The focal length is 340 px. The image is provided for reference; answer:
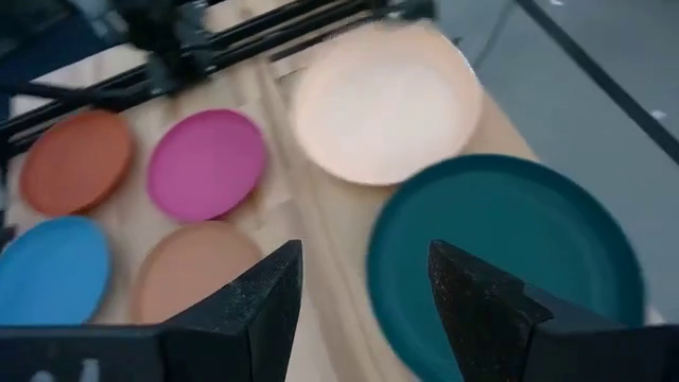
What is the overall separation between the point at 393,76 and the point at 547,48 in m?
1.634

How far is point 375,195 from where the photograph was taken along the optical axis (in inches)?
19.51

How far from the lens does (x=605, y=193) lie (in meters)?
1.293

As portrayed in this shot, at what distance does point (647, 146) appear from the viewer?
134.1 centimetres

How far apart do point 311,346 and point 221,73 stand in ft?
1.647

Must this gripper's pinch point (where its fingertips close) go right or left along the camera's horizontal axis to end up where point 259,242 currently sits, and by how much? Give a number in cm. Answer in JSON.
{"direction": "left", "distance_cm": 12.4}

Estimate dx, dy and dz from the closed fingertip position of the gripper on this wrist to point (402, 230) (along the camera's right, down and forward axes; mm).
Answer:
(46, 15, 189)

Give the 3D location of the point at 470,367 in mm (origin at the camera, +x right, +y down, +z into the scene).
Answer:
(32, 42, 81)

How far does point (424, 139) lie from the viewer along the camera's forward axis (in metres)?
0.355

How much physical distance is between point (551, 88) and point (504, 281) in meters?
1.779

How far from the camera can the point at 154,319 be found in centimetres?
46.7

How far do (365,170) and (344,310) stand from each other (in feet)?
0.637

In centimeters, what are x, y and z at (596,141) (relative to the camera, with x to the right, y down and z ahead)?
(105.7, -20.8, 138.4)

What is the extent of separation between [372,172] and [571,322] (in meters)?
0.294

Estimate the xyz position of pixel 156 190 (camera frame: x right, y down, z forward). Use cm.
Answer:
(-29.2, -0.3, 54.7)

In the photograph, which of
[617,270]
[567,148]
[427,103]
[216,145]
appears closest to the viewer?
[617,270]

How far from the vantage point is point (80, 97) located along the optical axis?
59.0 centimetres

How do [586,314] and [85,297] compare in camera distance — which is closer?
[586,314]

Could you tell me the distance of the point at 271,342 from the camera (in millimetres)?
71

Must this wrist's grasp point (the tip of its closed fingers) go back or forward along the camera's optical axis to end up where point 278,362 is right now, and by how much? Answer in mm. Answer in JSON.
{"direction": "back", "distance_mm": 32}

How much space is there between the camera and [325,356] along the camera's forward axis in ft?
1.372

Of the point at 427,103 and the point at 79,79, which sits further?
the point at 79,79

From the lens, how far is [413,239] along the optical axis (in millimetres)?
297

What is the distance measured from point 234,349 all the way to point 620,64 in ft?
6.673

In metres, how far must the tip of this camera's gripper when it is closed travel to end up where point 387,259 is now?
0.185

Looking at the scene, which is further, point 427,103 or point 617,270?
point 427,103

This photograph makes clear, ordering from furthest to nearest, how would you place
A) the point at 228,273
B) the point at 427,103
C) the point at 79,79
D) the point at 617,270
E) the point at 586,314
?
1. the point at 79,79
2. the point at 228,273
3. the point at 427,103
4. the point at 617,270
5. the point at 586,314
